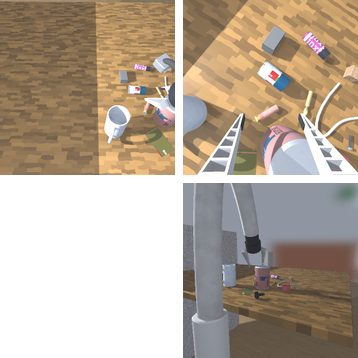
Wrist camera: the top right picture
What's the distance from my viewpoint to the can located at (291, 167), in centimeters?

about 12.2 cm

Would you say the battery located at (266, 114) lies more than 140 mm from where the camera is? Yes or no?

yes

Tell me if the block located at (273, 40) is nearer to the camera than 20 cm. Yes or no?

no

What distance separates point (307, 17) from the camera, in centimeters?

about 29.3 cm

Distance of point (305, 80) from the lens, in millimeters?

about 263 mm

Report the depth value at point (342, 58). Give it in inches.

about 11.4 in

